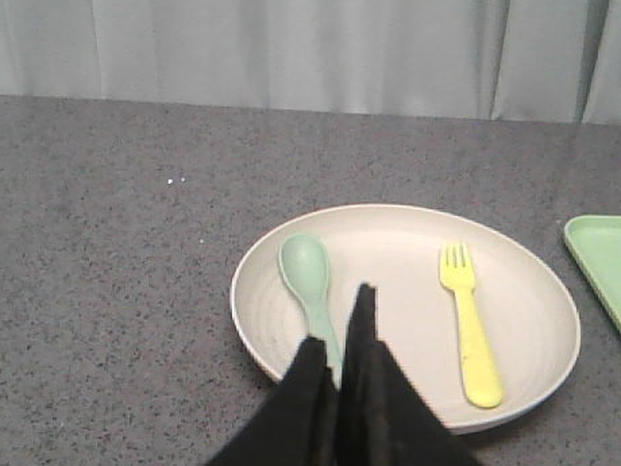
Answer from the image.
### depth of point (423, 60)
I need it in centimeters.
72.8 cm

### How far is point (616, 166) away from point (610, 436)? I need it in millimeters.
376 mm

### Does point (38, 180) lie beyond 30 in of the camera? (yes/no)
no

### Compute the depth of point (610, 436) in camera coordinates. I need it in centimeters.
37.3 cm

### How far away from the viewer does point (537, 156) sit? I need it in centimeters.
68.5 cm

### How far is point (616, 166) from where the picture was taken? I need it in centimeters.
66.8 cm

